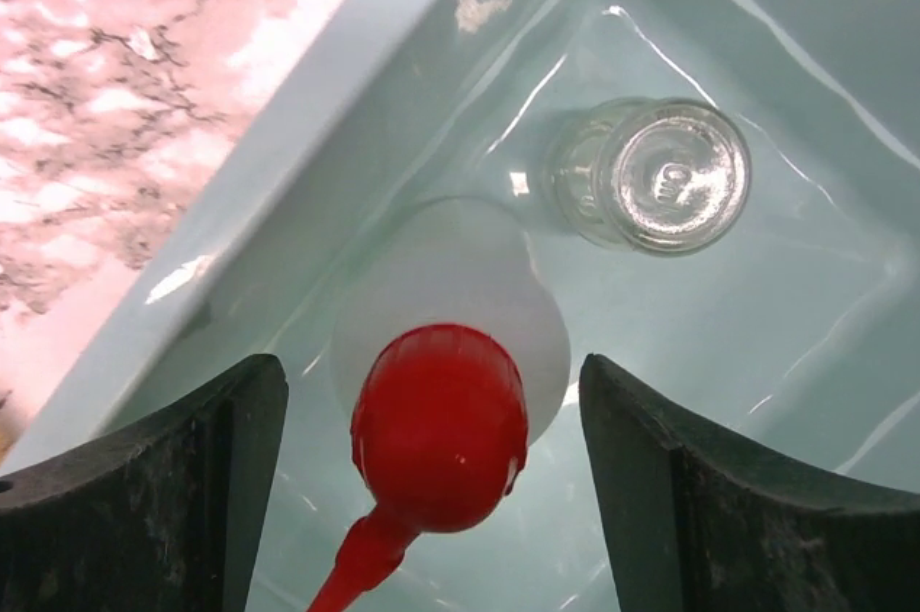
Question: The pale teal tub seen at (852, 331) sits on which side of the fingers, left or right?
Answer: right

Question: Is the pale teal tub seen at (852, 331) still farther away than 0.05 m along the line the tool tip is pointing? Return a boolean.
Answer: true

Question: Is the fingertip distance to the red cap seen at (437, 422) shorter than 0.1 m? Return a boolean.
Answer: true

